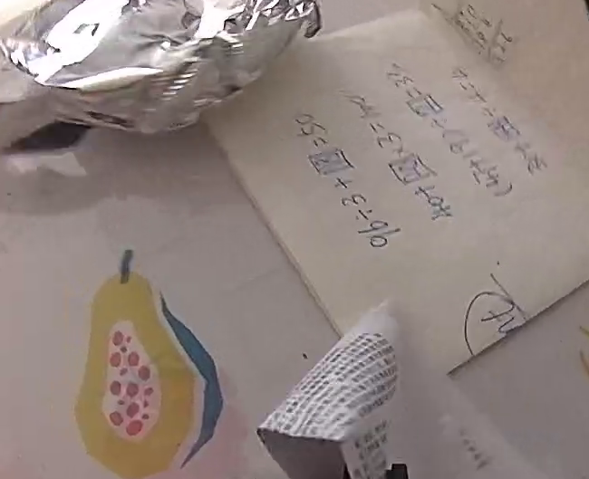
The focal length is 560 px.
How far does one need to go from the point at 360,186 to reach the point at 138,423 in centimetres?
9.6

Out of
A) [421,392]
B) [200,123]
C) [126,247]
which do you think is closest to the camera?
[421,392]

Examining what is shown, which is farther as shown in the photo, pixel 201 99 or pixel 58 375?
pixel 201 99

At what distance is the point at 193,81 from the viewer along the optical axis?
0.172 m

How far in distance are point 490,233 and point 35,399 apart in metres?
0.145

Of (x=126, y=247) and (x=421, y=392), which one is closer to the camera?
(x=421, y=392)

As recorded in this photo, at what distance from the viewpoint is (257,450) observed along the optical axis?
5.37 inches

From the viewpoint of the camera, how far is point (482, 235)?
0.164m

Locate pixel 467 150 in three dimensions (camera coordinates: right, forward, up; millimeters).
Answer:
(56, 180, 31)

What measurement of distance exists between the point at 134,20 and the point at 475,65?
12.6 centimetres

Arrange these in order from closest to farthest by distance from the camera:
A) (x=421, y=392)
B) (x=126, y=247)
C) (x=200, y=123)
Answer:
1. (x=421, y=392)
2. (x=126, y=247)
3. (x=200, y=123)

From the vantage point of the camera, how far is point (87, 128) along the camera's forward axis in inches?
7.48

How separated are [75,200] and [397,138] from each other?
0.107 meters

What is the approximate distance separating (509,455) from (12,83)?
22.7 centimetres

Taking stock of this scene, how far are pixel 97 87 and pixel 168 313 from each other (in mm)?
76

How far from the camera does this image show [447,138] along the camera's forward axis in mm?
182

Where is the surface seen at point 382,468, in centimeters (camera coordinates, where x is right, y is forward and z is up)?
(1.7, 10.2, -4.5)

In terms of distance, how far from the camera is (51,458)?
137 millimetres

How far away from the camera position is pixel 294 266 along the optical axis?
16.1cm

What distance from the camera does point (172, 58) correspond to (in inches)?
6.83

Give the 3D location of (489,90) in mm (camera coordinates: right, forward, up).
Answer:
(69, 194, 58)

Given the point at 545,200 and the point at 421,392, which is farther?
the point at 545,200

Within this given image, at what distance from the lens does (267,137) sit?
18.3 centimetres
